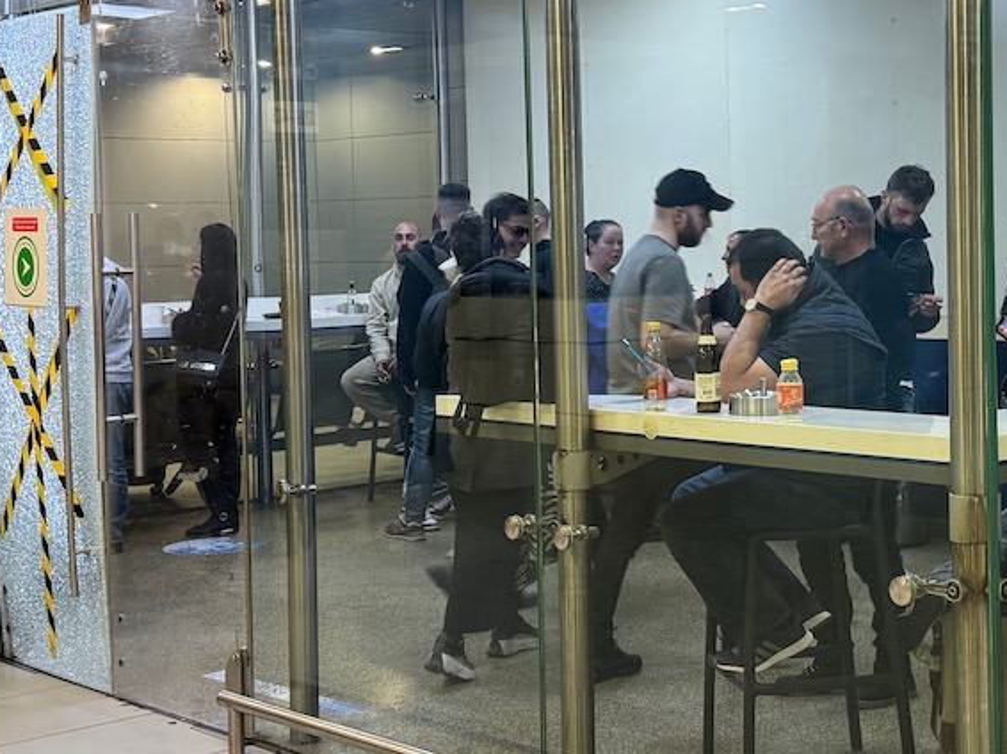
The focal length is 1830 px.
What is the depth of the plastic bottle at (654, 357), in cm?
437.9
